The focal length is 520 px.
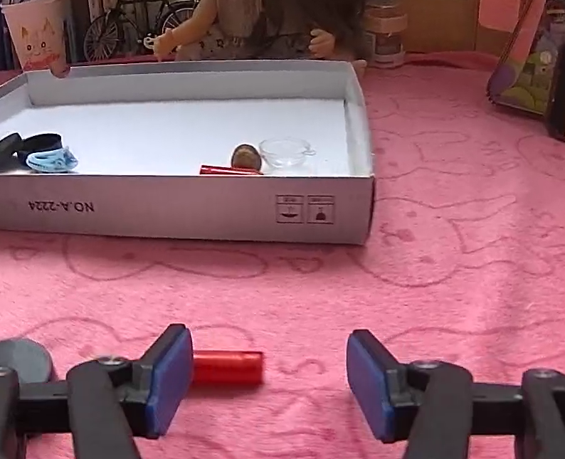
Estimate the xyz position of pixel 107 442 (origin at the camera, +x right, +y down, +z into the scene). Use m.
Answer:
(-0.025, 0.031, 0.069)

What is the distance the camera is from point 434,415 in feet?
0.253

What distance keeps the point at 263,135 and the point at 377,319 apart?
19.7 cm

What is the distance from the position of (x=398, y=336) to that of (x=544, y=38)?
31.4cm

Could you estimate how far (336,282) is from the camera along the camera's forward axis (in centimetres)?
22.7

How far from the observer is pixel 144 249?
0.249 meters

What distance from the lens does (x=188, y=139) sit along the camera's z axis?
0.363 meters

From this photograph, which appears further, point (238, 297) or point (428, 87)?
point (428, 87)

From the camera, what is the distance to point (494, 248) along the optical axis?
0.802 ft

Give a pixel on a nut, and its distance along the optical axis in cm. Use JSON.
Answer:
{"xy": [246, 157], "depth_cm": 30.2}

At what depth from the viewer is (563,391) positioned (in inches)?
3.17

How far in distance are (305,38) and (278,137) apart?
0.522ft

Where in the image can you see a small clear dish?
(289, 151)

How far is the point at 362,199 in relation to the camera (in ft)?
0.773

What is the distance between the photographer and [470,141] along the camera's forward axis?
1.181 ft

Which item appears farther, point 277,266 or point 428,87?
point 428,87

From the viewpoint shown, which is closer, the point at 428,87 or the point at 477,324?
the point at 477,324

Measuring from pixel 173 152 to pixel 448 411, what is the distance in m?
0.294

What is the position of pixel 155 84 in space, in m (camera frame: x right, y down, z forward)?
(-0.110, -0.125, 0.440)

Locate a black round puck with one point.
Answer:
(11, 360)
